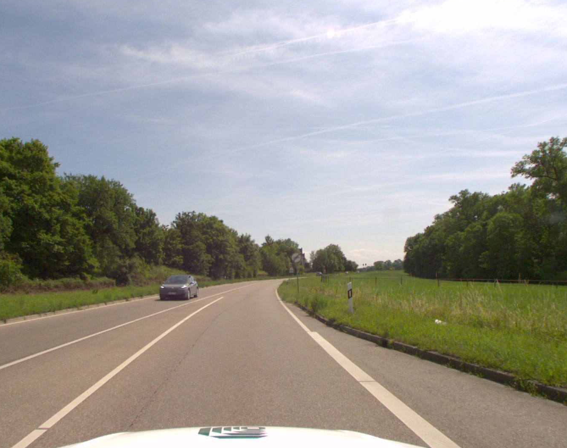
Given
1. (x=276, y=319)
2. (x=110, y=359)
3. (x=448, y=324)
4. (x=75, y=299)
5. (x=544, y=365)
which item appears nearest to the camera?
(x=544, y=365)

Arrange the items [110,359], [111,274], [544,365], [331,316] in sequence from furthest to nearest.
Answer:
[111,274] > [331,316] > [110,359] > [544,365]

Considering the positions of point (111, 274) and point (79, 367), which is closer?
point (79, 367)

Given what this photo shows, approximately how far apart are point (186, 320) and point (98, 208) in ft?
83.3

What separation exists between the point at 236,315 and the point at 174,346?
6.58 m

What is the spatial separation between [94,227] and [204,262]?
3353cm

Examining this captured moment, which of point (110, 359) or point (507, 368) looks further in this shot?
point (110, 359)

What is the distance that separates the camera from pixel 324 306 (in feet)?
48.1

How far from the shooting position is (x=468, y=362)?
6.63m

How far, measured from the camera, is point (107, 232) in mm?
39251

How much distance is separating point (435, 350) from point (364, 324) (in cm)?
288

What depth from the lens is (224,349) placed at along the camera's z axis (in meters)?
8.10

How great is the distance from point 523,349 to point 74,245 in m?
31.8

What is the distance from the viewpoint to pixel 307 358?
24.2 feet

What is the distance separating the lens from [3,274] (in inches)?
887

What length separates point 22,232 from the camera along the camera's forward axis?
26754 mm

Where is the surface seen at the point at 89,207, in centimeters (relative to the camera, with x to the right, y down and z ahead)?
(-1739, -156, 3494)

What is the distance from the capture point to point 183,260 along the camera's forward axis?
6451 cm

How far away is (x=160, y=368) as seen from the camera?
639 centimetres

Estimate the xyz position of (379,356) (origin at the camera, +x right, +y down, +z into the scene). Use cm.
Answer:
(172, 244, 772)

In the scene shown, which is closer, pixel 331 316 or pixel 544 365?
pixel 544 365

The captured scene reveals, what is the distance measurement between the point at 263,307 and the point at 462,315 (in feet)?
35.1

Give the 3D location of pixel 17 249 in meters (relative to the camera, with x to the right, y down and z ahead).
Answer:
(-20.37, 1.85, 28.86)
